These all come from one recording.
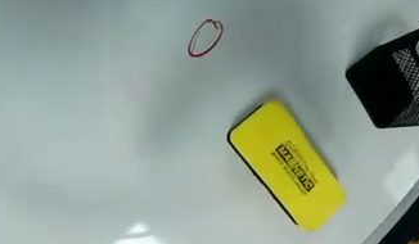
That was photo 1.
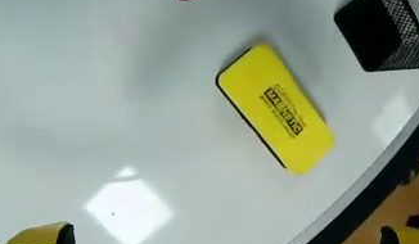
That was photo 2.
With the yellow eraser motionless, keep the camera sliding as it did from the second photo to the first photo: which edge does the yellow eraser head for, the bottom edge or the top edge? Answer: the bottom edge
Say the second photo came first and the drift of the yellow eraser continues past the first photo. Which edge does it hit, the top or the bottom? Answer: the bottom
